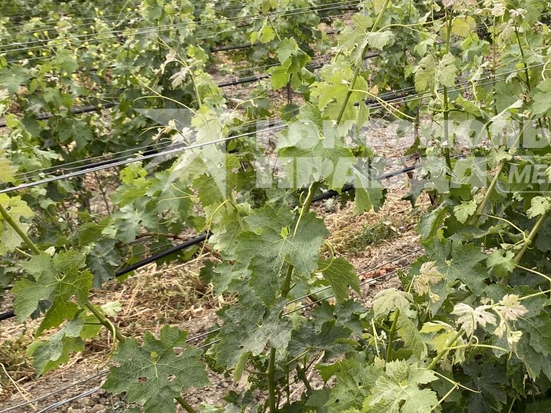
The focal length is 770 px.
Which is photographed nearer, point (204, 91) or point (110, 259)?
point (110, 259)

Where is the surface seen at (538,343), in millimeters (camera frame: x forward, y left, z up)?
(1854, -646, -340)

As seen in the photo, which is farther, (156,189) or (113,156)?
(113,156)

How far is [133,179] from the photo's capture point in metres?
2.57

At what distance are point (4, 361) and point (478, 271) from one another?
111 inches

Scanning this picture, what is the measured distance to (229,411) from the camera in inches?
84.1

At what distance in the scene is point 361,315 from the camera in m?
1.93

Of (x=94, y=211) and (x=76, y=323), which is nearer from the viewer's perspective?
(x=76, y=323)

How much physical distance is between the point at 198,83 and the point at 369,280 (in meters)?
1.53

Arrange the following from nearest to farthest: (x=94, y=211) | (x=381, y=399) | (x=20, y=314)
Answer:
(x=381, y=399) < (x=20, y=314) < (x=94, y=211)

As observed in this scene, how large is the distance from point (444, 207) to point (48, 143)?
10.8 feet

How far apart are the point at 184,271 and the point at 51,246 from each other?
244 centimetres

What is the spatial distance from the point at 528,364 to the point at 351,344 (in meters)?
0.44

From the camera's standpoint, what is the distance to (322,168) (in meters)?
1.80

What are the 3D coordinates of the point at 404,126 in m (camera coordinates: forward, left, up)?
(3.17, -0.54, 0.33)

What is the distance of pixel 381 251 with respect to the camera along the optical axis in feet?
15.0

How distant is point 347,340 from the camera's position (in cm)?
195

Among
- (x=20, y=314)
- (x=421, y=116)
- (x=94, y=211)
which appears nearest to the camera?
(x=20, y=314)

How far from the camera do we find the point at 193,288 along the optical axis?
175 inches

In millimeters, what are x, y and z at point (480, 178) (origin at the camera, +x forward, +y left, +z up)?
(2079, -565, 76)

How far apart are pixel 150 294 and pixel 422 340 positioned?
9.69 ft

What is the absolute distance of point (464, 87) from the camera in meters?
2.56

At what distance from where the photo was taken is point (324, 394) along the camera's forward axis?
194 centimetres
